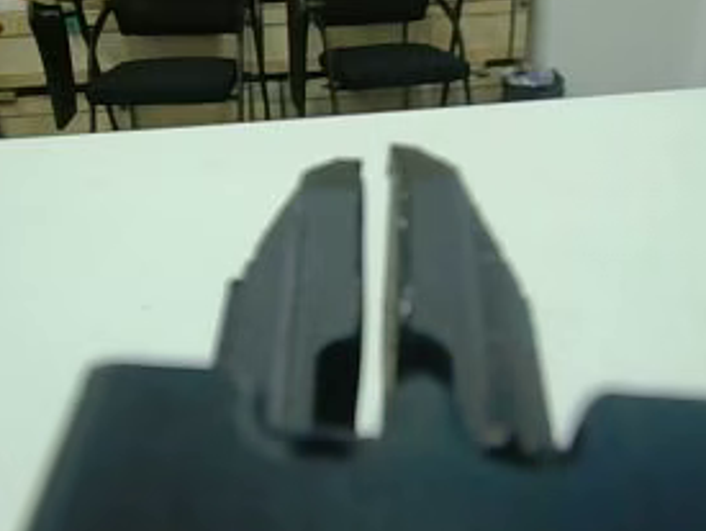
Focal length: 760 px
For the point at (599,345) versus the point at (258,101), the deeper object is the point at (258,101).
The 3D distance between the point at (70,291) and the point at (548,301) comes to 0.8 feet.
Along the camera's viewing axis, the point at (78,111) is 9.0 feet out.
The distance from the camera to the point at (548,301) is 1.2 feet.
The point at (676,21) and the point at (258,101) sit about 5.5 feet from each other.
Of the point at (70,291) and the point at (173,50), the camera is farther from the point at (173,50).
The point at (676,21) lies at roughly 9.6 feet from the camera.
